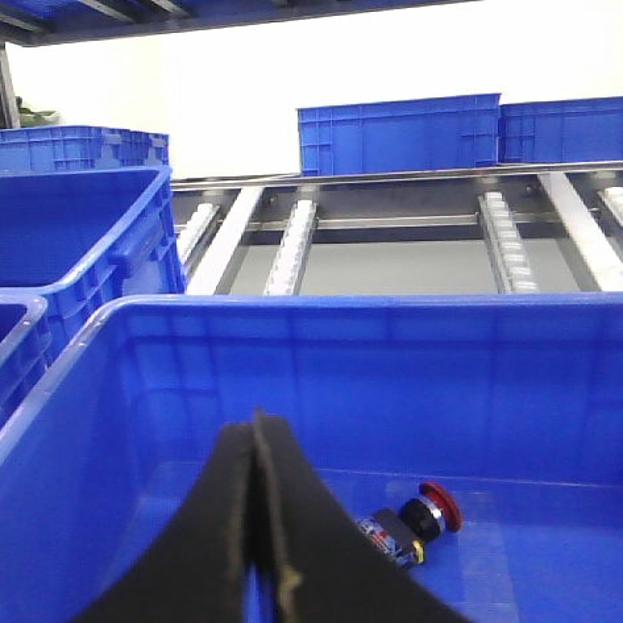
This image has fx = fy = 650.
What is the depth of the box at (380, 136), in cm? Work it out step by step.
True span: about 42.6 cm
Opposite edges: (300, 142), (497, 129)
Span in the image = sqrt((497 - 300)^2 + (142 - 129)^2) = 197 px
Depth = focal length * true span / span in the image = 650 * 42.6 / 197 = 140.6 cm
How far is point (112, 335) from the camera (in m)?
0.484
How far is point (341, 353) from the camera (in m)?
0.472
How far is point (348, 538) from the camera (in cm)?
7.6
